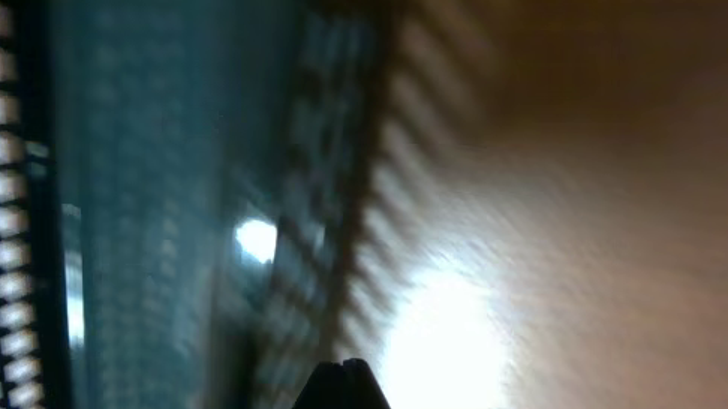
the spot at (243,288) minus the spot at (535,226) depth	3.3 cm
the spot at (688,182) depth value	11.4 cm
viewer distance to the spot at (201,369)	17.7 cm
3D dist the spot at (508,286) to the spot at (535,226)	1.9 cm
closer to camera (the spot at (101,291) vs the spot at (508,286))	the spot at (508,286)
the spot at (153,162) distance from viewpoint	15.5 cm
